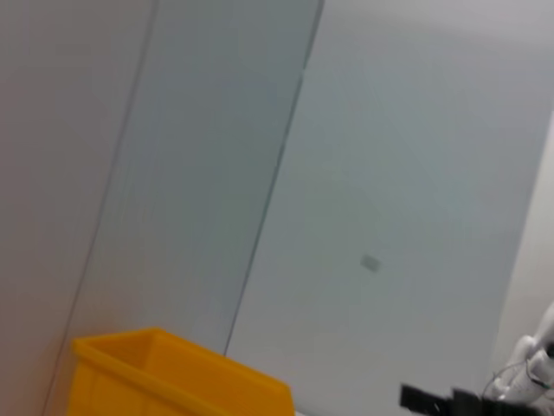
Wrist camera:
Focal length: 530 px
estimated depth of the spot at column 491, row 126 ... 807 millimeters.
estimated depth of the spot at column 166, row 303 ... 691 millimeters.
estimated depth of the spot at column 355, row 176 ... 861 millimeters.
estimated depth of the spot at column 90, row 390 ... 505 millimeters.
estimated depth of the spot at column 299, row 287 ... 871 millimeters.
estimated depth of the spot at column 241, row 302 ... 898 millimeters.
